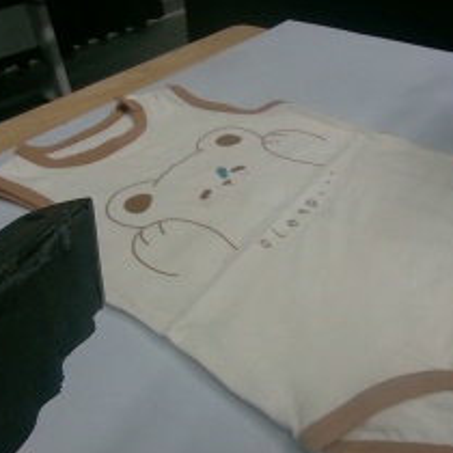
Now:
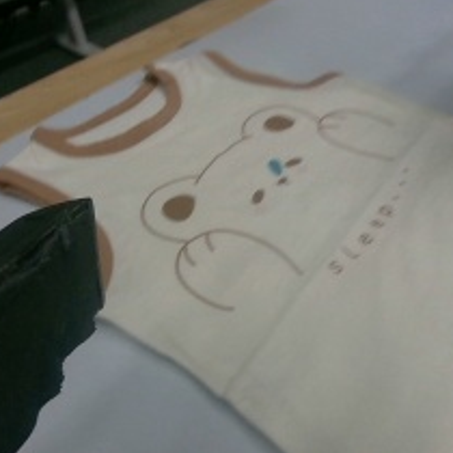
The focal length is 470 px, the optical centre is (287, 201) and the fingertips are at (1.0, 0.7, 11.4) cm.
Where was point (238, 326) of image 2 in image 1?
[179, 287]
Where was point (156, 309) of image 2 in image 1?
[113, 276]
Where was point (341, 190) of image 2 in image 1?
[276, 188]
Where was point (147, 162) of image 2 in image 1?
[114, 170]
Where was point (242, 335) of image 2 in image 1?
[182, 293]
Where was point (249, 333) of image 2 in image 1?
[188, 291]
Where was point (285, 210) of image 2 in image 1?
[227, 203]
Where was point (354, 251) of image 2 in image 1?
[282, 232]
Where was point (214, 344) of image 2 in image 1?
[159, 299]
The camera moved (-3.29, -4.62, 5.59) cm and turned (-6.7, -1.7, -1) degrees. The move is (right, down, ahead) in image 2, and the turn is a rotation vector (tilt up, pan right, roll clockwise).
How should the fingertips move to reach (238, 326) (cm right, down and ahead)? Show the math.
Same point in image 1: (179, 287)
Lens distortion: small
Corrected for the turn = (179, 287) rotated by (6.7, 1.7, 1) degrees = (194, 229)
Disparity in y = 229 - 326 = -97 px
Pixels from centre = 229 - 201 = 28 px
Depth = (focal length * move down - pixels from centre * move ahead) / disparity = (470 * (-4.62) - 28 * 5.59) / (-97) = (-2171.4 - 156.52) / (-97) = -2327.92 / (-97) = 24.0 cm
Right of the camera = (x - centre x) * depth / focal length = (238 - 287) * 24.0 / 470 = -2.5 cm
Down from the camera = (y - centre y) * depth / focal length = (326 - 201) * 24.0 / 470 = 6.4 cm
Offset = (right, down, depth) - fingertips = (-2.5, 6.4, 24.0) - (1.0, 0.7, 11.4) = (-3.5, 5.7, 12.6) cm
Would closing now pinch that exact spot? no
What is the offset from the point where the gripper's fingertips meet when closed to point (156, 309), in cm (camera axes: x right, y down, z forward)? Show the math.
Same point in image 1: (113, 276)
Lens distortion: small
Corrected for the turn = (113, 276) rotated by (6.7, 1.7, 1) degrees = (130, 217)
Disparity in y = 217 - 309 = -92 px
Pixels from centre = 217 - 201 = 16 px
Depth = (focal length * move down - pixels from centre * move ahead) / disparity = (470 * (-4.62) - 16 * 5.59) / (-92) = (-2171.4 - 89.44) / (-92) = -2260.84 / (-92) = 24.6 cm
Right of the camera = (x - centre x) * depth / focal length = (156 - 287) * 24.6 / 470 = -6.9 cm
Down from the camera = (y - centre y) * depth / focal length = (309 - 201) * 24.6 / 470 = 5.7 cm
Offset = (right, down, depth) - fingertips = (-6.9, 5.7, 24.6) - (1.0, 0.7, 11.4) = (-7.9, 5.0, 13.2) cm
Would closing now pinch that exact spot? no
